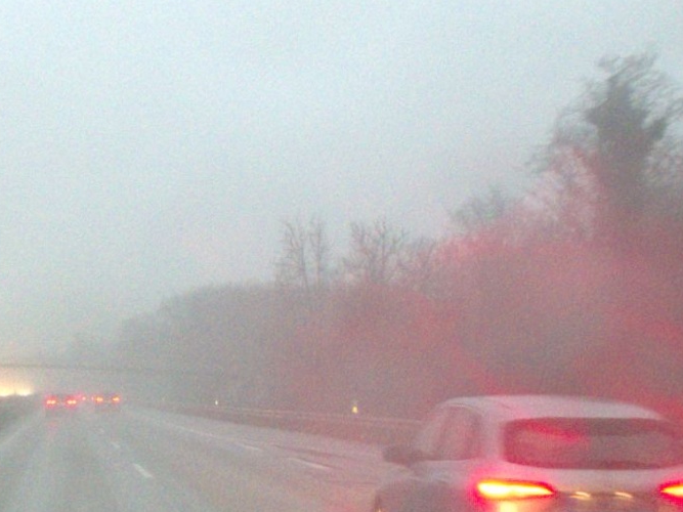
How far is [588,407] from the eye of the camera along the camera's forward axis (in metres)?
10.5

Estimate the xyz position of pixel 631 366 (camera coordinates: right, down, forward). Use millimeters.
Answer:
(1765, 659, 10536)

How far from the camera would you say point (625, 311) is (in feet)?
34.3

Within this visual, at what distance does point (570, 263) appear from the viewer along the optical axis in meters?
10.5

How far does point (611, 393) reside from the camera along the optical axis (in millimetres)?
10413

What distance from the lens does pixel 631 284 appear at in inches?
415

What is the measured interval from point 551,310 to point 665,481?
1.21m

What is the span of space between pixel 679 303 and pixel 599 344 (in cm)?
53

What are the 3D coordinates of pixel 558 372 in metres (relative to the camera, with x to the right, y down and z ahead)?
(1.32, 0.69, 10.44)

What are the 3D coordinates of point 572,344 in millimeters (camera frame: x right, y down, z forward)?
(1398, 527, 10403)

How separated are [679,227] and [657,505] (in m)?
1.61

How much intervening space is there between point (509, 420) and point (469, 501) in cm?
59

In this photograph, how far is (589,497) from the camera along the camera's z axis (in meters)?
10.4

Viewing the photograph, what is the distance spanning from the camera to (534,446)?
10.3 meters

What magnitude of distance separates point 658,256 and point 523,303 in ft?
2.86

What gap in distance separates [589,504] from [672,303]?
1264 millimetres

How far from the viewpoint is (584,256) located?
1053 centimetres

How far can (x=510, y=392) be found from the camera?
1041 centimetres
